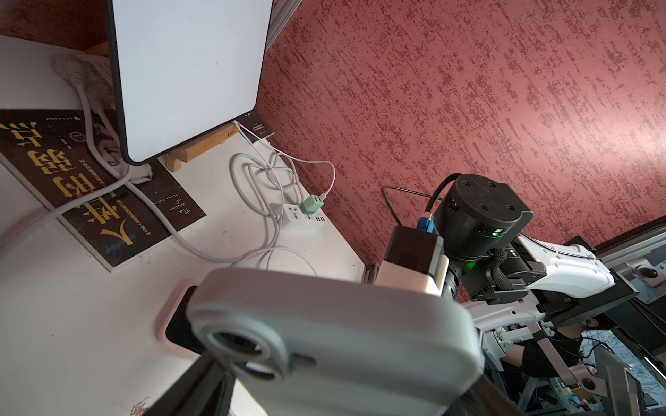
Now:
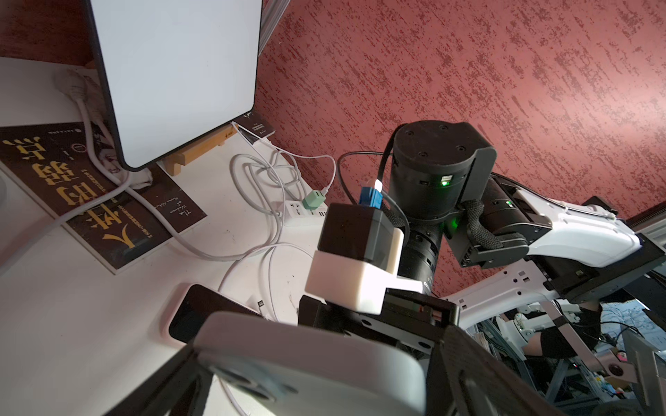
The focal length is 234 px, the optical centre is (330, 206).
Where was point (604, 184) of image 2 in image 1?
[585, 207]
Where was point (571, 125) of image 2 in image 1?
[558, 150]
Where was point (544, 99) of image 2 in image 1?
[535, 124]
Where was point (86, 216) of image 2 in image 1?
[83, 210]
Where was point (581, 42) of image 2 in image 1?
[571, 74]
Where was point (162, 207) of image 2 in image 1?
[161, 204]
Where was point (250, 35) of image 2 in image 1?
[258, 36]
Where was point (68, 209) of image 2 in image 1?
[64, 201]
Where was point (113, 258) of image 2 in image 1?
[110, 255]
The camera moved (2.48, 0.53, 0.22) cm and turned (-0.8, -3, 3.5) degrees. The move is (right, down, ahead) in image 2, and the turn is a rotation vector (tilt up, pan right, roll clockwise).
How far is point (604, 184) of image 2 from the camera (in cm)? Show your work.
Match in image 1: (585, 207)
Lens distortion: small
Corrected for the turn = (585, 207) rotated by (0.8, 3, -3.5) degrees = (613, 187)
Shift in x = 613 − 604 = 9 px, too small to triangulate
Estimated depth ≈ 57.5 cm
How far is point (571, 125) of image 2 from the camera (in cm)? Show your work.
Match in image 1: (558, 150)
Lens distortion: small
Corrected for the turn = (558, 150) rotated by (0.8, 3, -3.5) degrees = (580, 128)
Shift in x = 580 − 571 = 9 px, too small to triangulate
Estimated depth ≈ 55.4 cm
